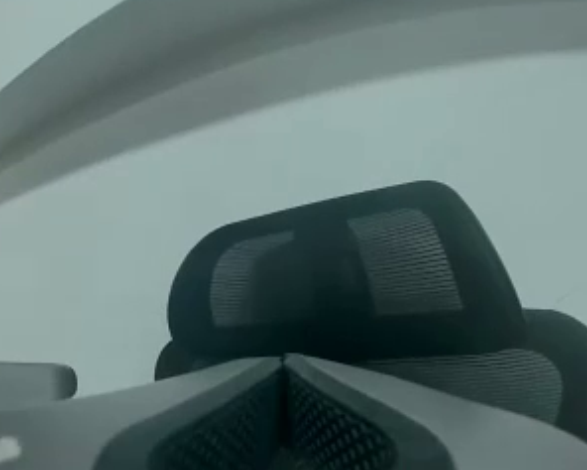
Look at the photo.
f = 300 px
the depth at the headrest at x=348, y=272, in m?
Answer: 0.33 metres
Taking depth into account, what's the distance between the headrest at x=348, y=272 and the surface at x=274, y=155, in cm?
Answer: 21 centimetres
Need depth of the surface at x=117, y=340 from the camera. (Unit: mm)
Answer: 489 millimetres
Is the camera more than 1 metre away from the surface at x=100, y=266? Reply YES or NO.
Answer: NO
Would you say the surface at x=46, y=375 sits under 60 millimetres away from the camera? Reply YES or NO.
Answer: NO
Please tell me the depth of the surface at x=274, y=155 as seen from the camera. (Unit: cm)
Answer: 43 centimetres
